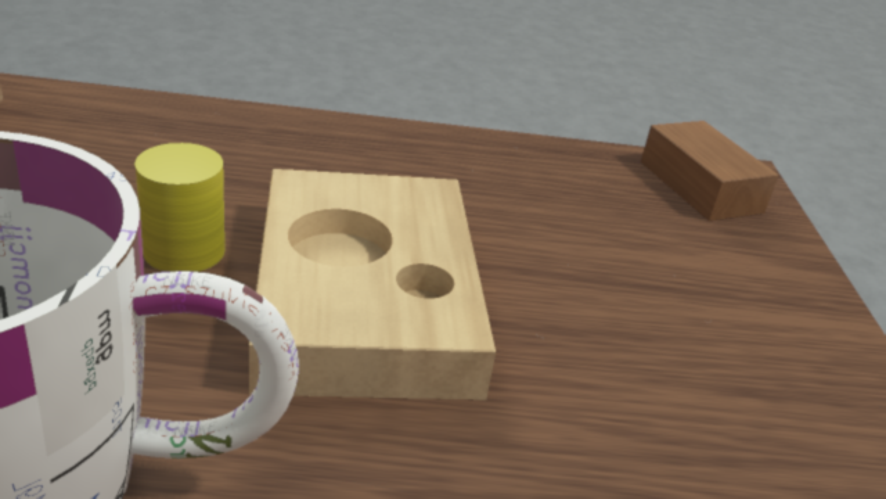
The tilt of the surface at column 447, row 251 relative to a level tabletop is 0 degrees.
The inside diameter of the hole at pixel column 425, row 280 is 2.1 cm.
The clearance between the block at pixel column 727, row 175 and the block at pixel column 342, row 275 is 12.5 cm.
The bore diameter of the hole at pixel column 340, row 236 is 4.0 cm.
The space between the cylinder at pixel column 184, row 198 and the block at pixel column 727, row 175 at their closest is 22.5 cm.
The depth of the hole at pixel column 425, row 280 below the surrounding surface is 1.2 cm.
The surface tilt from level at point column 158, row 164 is 0 degrees.
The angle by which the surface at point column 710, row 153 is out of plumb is 90 degrees.
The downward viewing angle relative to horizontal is 34 degrees.
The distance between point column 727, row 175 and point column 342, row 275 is 20.4 cm.
